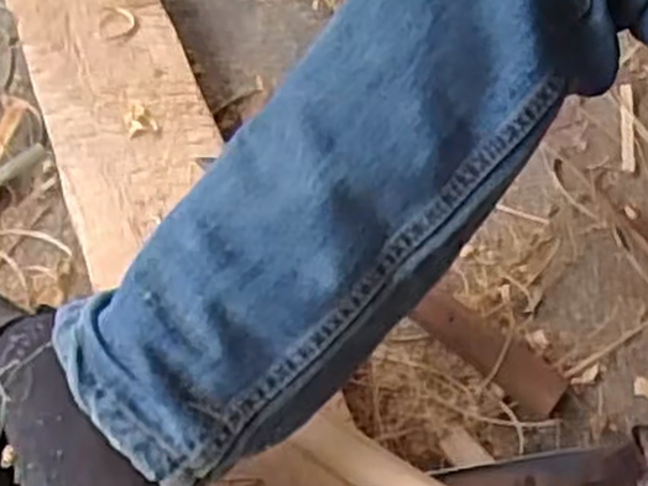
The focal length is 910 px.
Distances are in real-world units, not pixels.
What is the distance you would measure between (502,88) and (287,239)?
0.13m

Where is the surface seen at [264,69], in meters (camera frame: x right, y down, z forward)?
(-0.054, -0.160, 0.832)

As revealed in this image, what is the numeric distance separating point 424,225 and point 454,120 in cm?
5.4

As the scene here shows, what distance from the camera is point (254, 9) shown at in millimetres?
885

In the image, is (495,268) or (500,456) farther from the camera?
(495,268)

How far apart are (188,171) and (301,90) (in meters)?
0.27

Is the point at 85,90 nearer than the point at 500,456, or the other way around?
the point at 500,456

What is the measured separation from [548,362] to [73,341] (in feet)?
1.14

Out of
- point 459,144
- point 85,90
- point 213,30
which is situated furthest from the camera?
point 213,30

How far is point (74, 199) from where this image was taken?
694 mm

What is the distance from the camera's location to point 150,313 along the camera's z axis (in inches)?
17.37

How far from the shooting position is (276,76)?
32.33 inches

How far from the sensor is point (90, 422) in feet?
1.45

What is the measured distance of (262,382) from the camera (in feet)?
1.50

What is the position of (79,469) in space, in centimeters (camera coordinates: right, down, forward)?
(-11.1, 10.3, 44.2)

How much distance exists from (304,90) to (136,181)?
28.7 centimetres

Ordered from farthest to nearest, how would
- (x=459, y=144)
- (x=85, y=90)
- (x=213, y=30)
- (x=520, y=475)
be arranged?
1. (x=213, y=30)
2. (x=85, y=90)
3. (x=520, y=475)
4. (x=459, y=144)

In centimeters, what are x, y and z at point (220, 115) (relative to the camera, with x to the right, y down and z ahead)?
(-8.9, -11.3, 80.1)

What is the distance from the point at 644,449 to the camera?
574 mm

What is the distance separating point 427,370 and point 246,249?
0.801 ft

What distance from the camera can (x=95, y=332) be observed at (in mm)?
448

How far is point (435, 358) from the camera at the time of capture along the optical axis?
656mm

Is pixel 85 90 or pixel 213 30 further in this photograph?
pixel 213 30
